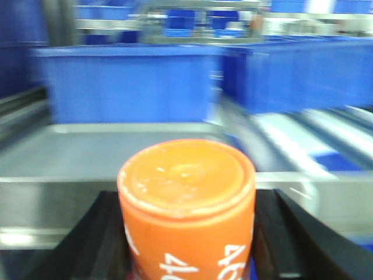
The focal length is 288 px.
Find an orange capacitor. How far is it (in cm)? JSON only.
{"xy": [186, 199], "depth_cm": 8.1}
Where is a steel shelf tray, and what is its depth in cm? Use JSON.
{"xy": [88, 151], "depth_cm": 50.5}
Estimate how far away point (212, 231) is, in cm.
7.8
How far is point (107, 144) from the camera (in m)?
0.529
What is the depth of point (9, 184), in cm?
34.8
